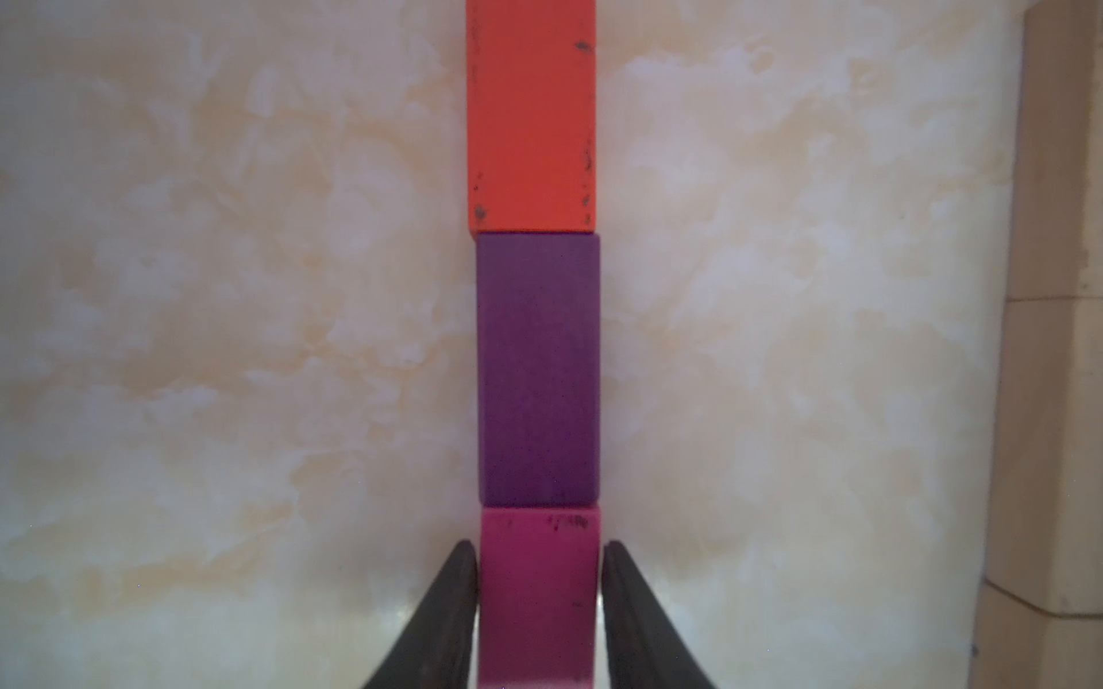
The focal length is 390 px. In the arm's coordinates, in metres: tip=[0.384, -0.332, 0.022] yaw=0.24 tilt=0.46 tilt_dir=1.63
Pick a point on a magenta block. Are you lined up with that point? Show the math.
Magenta block: at (537, 602)
Going straight down, the gripper lands at: (539, 560)
Offset right in the image ≈ -0.001 m
Offset up in the image ≈ -0.006 m
Image right, in the arm's axes = (cos(yaw), sin(yaw)) = (cos(0.24), sin(0.24)) = (0.971, 0.238)
Image up, in the arm's axes = (-sin(yaw), cos(yaw)) = (-0.238, 0.971)
Move = offset right × image right + offset up × image up = -0.001 × (0.971, 0.238) + (-0.006) × (-0.238, 0.971) = (0.000, -0.006) m
Goal = tip + move = (0.384, -0.332) + (0.000, -0.006) = (0.384, -0.338) m
Length of the move = √(0.000² + (-0.006)²) = 0.006 m
Lined up (within 0.02 m)? 0.006 < 0.02, so yes
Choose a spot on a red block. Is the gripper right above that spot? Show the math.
Red block: at (531, 113)
Going straight down, the gripper lands at: (539, 560)
Offset right in the image ≈ -0.003 m
Offset up in the image ≈ 0.098 m
Image right, in the arm's axes = (cos(yaw), sin(yaw)) = (cos(0.24), sin(0.24)) = (0.971, 0.238)
Image up, in the arm's axes = (-sin(yaw), cos(yaw)) = (-0.238, 0.971)
Move = offset right × image right + offset up × image up = -0.003 × (0.971, 0.238) + 0.098 × (-0.238, 0.971) = (-0.026, 0.094) m
Goal = tip + move = (0.384, -0.332) + (-0.026, 0.094) = (0.358, -0.238) m
Length of the move = √((-0.026)² + 0.094²) = 0.098 m
Lined up (within 0.02 m)? 0.098 ≥ 0.02, so no
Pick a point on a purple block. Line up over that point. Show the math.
Purple block: at (537, 370)
Going straight down, the gripper lands at: (539, 560)
Offset right in the image ≈ -0.001 m
Offset up in the image ≈ 0.045 m
Image right, in the arm's axes = (cos(yaw), sin(yaw)) = (cos(0.24), sin(0.24)) = (0.971, 0.238)
Image up, in the arm's axes = (-sin(yaw), cos(yaw)) = (-0.238, 0.971)
Move = offset right × image right + offset up × image up = -0.001 × (0.971, 0.238) + 0.045 × (-0.238, 0.971) = (-0.012, 0.043) m
Goal = tip + move = (0.384, -0.332) + (-0.012, 0.043) = (0.372, -0.289) m
Length of the move = √((-0.012)² + 0.043²) = 0.045 m
Already lined up (within 0.02 m)? 0.045 ≥ 0.02, so no
